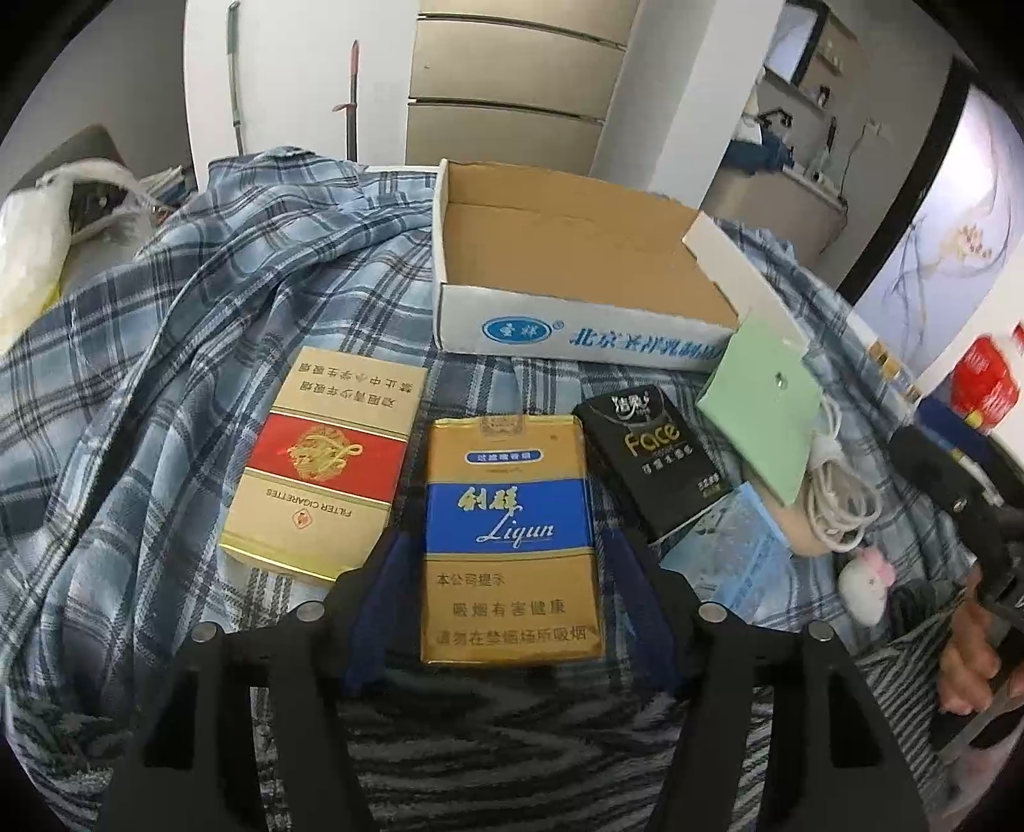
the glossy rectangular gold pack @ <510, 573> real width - 50 millimetres
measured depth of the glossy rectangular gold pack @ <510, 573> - 109 millimetres
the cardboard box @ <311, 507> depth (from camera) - 112 millimetres
